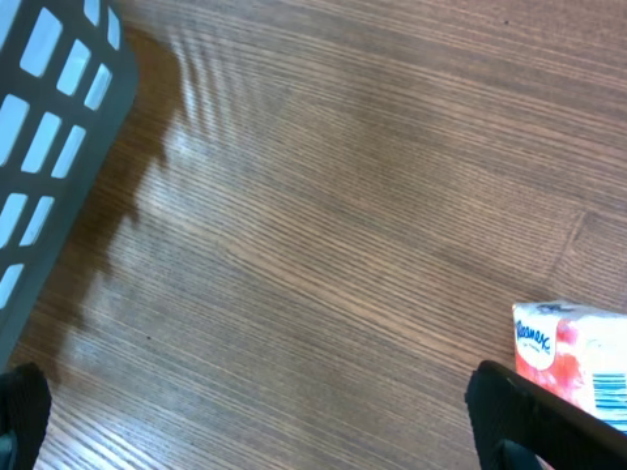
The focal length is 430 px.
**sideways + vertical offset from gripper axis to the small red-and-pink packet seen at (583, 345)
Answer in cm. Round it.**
13 cm to the right, 4 cm down

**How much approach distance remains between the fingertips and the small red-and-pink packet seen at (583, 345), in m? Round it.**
0.06 m

